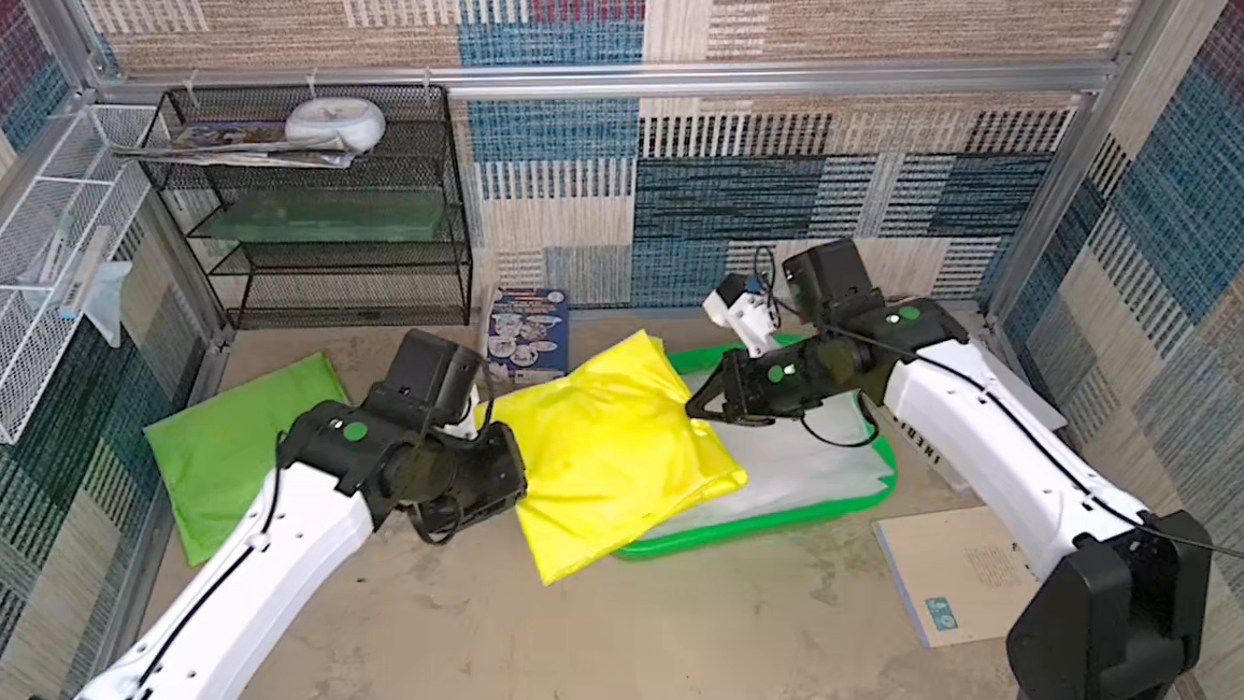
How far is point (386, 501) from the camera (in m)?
0.537
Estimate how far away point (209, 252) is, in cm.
116.5
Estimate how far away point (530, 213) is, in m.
1.133
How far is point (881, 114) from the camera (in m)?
1.028
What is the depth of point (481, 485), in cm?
67.7
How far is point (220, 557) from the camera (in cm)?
47.5
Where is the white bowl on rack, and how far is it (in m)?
(356, 124), 0.901 m
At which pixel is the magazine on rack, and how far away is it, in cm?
(217, 143), 93.9 cm
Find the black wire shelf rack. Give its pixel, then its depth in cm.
(317, 205), 108.0 cm
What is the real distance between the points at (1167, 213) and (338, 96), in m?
0.945
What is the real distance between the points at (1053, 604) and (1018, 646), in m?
0.058
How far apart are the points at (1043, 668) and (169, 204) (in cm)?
109.4
